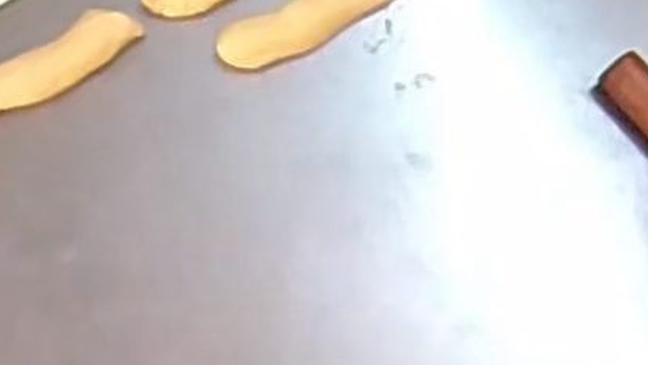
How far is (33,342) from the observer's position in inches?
22.95

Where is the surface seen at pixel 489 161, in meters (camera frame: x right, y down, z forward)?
(0.096, -0.012, 0.616)

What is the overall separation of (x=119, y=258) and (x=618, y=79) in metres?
0.302

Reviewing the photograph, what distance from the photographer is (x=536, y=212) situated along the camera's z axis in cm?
60.9

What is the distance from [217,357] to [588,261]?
21.7 centimetres

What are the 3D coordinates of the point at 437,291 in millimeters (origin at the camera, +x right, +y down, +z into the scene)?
(64, 62, 595)

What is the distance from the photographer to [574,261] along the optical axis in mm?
602

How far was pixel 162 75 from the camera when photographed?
0.619 meters

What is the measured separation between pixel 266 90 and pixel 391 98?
0.074m

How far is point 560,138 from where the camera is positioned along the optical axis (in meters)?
0.619

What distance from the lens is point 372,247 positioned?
0.602m

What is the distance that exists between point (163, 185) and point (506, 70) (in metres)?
0.212

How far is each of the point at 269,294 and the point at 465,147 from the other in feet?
0.469

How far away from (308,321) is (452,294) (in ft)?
0.271

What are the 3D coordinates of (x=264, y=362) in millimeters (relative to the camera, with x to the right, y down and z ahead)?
(-33, 101, 585)

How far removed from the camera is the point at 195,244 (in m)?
0.597

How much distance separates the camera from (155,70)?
61.9 cm

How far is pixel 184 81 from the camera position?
24.37 inches
